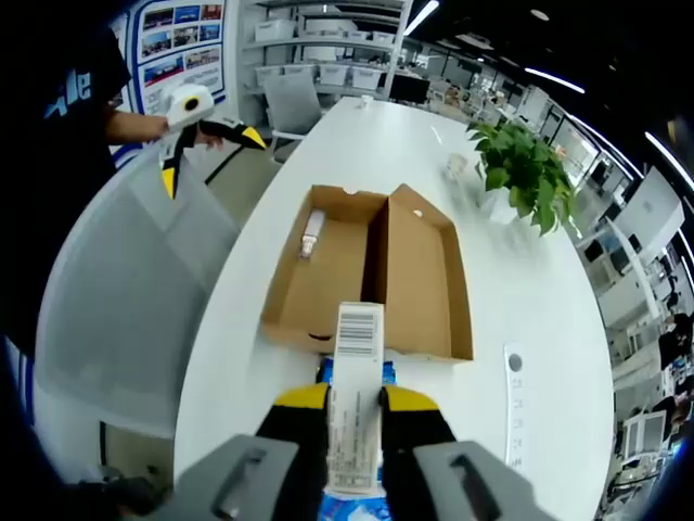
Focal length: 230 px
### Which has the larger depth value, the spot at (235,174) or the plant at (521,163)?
spot at (235,174)

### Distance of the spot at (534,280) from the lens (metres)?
0.50

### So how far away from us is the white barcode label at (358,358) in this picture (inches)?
5

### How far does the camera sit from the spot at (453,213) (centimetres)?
58

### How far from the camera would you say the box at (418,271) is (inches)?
15

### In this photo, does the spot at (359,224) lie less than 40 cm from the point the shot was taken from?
No

